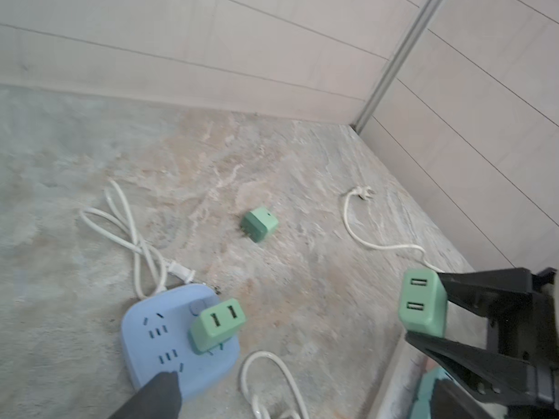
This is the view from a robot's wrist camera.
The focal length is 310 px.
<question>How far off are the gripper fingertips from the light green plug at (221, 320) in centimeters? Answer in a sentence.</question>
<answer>The gap is 20.8 centimetres.</answer>
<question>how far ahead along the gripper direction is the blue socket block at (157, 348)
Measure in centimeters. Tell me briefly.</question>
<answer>14.2 centimetres.</answer>
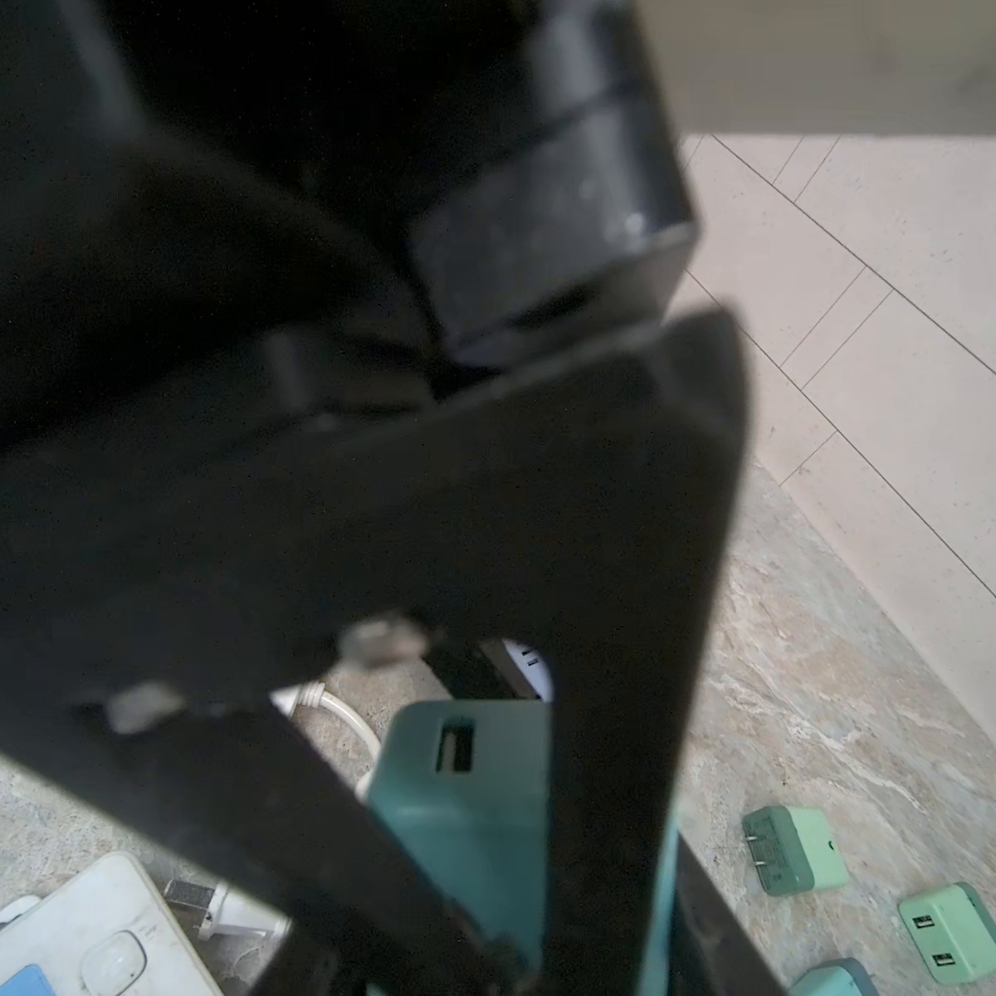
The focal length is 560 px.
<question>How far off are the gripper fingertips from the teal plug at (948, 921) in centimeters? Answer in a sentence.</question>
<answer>The gap is 39.3 centimetres.</answer>
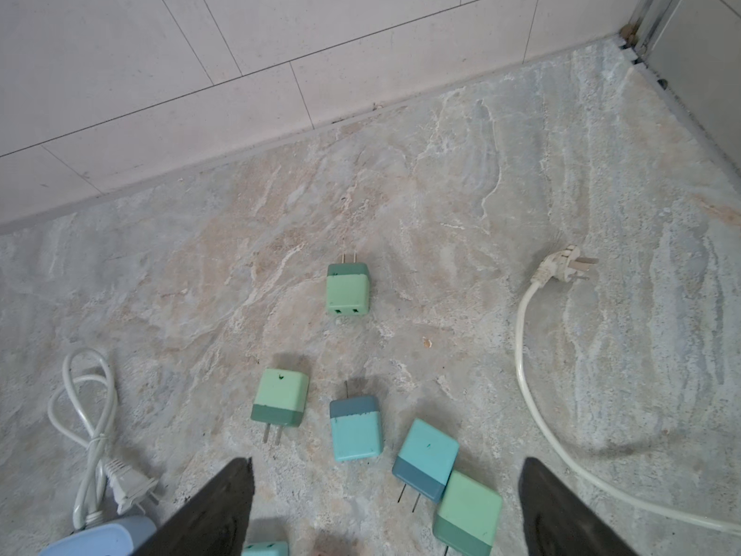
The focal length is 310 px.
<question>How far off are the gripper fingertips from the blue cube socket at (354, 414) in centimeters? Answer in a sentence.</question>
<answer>The gap is 18.1 centimetres.</answer>
